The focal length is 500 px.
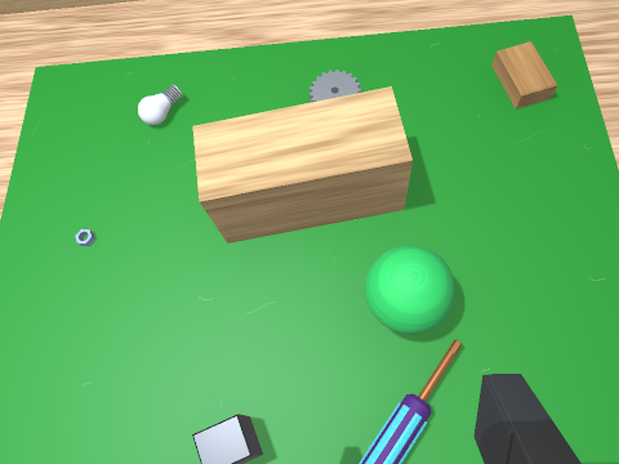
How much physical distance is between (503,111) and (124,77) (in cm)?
35.5

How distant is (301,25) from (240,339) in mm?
310

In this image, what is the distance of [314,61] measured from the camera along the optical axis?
18.75 inches

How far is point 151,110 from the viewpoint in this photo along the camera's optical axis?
44.4cm

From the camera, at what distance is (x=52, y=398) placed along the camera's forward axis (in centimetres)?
37.8

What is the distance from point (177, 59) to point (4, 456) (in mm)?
369

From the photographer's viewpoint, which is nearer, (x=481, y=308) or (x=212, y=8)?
(x=481, y=308)

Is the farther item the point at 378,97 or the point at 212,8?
the point at 212,8

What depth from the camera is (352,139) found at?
1.140 feet

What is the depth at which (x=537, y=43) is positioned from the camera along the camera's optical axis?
0.46 meters

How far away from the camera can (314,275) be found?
1.297 feet

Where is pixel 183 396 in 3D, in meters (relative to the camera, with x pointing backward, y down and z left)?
(-0.369, 0.121, 0.092)

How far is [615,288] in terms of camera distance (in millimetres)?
370

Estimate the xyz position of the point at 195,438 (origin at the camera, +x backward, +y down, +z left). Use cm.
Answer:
(-31.9, 13.1, 7.3)

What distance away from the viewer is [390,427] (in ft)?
1.09

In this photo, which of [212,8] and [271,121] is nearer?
[271,121]

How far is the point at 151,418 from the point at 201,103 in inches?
10.89

